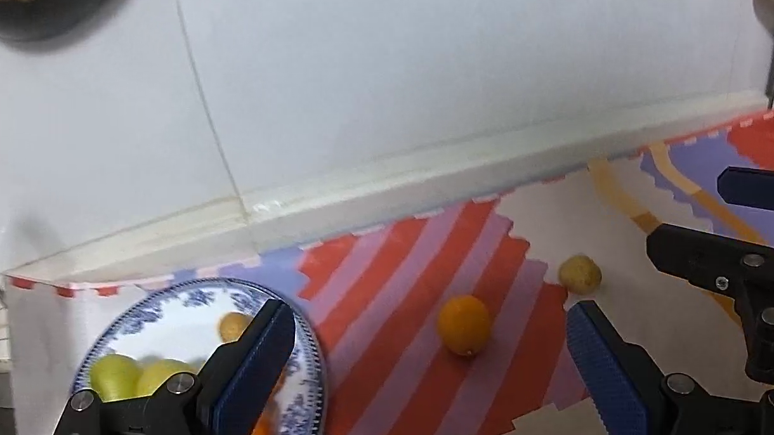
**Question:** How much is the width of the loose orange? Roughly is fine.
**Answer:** 3 cm.

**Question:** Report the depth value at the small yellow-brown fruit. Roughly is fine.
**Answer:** 25 cm.

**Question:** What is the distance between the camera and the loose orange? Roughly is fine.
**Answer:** 22 cm.

